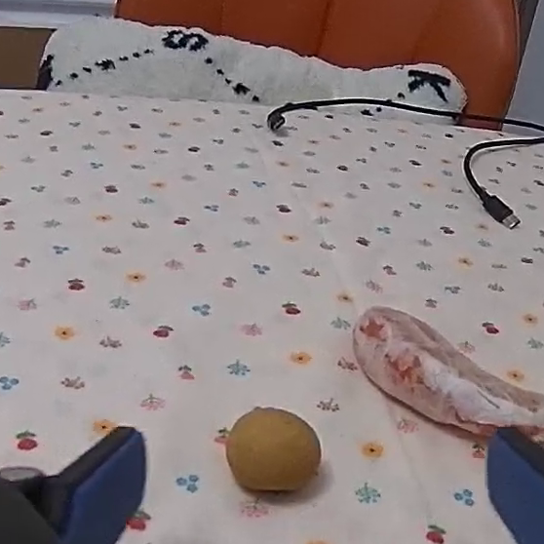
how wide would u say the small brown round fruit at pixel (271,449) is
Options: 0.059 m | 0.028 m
0.028 m

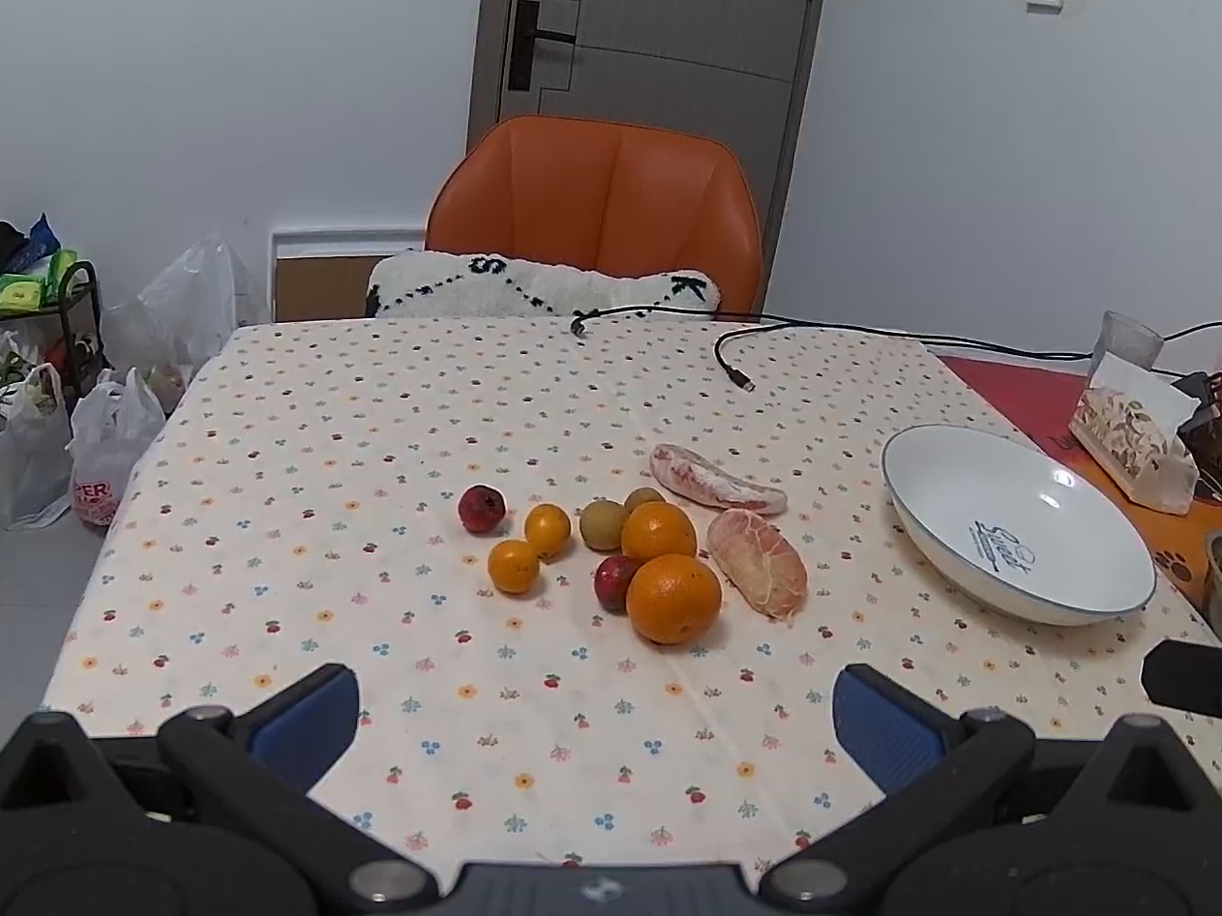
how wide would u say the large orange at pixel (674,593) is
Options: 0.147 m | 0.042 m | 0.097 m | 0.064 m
0.042 m

